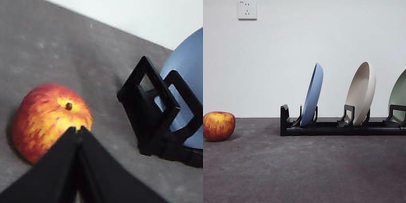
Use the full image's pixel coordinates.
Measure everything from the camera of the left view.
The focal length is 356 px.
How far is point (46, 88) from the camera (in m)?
0.348
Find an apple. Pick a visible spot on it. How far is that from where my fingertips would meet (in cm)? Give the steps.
Where the fingertips would meet: pixel (79, 151), depth ≈ 12.3 cm
Apple: pixel (50, 120), depth ≈ 31.6 cm
Ahead = object depth - fingertip depth = 31.6 - 12.3 = 19.3 cm
Right of the fingertips ≈ -2.5 cm
Down from the fingertips ≈ 1.9 cm
Total distance = sqrt(ahead^2 + right^2 + down^2) = sqrt(19.3^2 + (-2.5)^2 + 1.9^2) = 19.6 cm
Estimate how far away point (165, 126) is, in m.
0.432
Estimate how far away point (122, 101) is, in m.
0.536
